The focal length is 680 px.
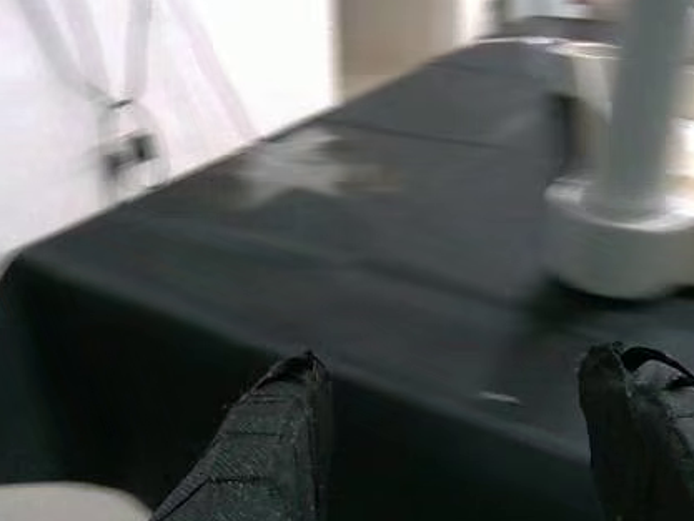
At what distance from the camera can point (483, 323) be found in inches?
11.22

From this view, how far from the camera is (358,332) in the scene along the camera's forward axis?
283 millimetres

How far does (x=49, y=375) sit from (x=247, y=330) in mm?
125

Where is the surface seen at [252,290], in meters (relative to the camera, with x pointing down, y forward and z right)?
(0.015, 0.317, -0.044)

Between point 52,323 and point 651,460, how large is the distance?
0.316 meters

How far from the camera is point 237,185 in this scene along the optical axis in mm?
431

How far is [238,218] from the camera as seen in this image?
0.388 m

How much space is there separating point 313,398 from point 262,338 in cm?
19.4

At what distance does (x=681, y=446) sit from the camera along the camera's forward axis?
2.70 inches

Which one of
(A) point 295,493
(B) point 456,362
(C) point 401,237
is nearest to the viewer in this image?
(A) point 295,493

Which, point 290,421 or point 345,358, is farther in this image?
point 345,358

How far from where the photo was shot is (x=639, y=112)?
0.794ft

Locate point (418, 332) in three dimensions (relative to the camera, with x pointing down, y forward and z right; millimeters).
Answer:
(31, 281, 30)

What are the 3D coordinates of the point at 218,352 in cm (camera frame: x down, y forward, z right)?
(3.9, 28.3, -5.3)

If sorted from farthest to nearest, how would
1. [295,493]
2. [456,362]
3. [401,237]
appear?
1. [401,237]
2. [456,362]
3. [295,493]

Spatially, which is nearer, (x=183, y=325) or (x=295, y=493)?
(x=295, y=493)

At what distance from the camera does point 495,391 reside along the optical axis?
240mm

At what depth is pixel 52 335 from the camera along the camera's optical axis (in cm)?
33.7

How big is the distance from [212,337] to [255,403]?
20.6cm

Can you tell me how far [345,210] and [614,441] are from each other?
12.56 inches

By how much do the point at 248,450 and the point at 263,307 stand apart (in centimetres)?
23.0

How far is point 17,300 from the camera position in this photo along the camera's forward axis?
32.9 centimetres
